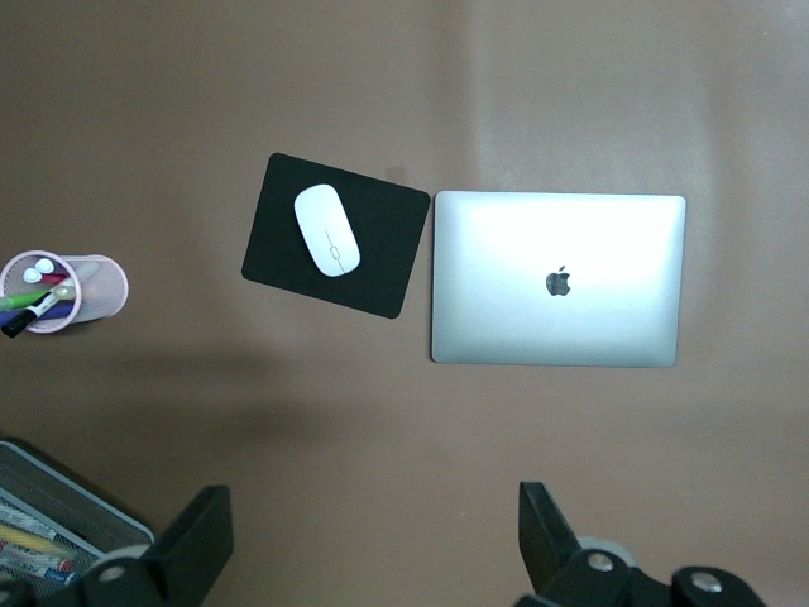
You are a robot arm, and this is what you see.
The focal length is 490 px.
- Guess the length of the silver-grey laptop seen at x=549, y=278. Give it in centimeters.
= 30.0
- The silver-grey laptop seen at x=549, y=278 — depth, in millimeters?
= 599
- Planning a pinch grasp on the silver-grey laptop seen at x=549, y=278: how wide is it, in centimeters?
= 20.9
